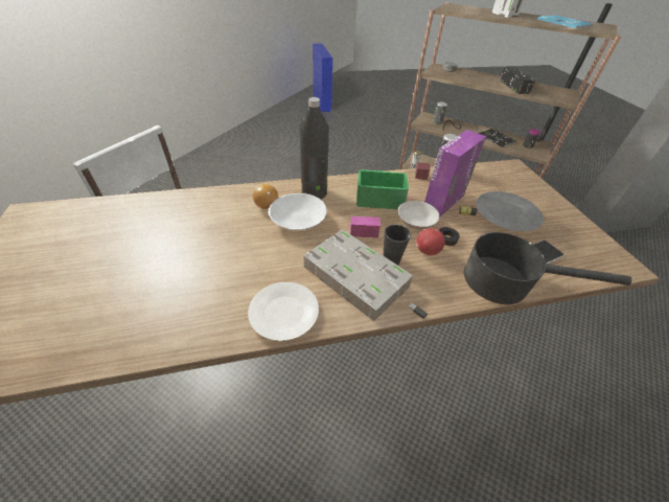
Please tell me the depth of the pot at (516, 265) as seen from the camera. (in inches) -> Roughly 36.0in.
Taking depth into account, what's the distance between the pot at (516, 265) and the box at (454, 170) (inches)? -> Roughly 12.3in.
How far are the spot at (98, 160) and the cup at (395, 247) from each other (inches)? -> Roughly 52.2in.
The spot at (555, 236) and the spot at (363, 178): distance (inches)? -> Roughly 24.7in.
Using depth, how far is the spot at (541, 230) from the spot at (455, 194) (inches)? -> Roughly 11.5in.
Which sits closer to the camera, the box at (454, 170) or the spot at (363, 178), in this frame? -> The box at (454, 170).
Does the cup at (395, 247) or the spot at (455, 194) sit farther from the camera? -> The spot at (455, 194).
which one is more distant the spot at (434, 187) or the spot at (98, 160) -> The spot at (98, 160).
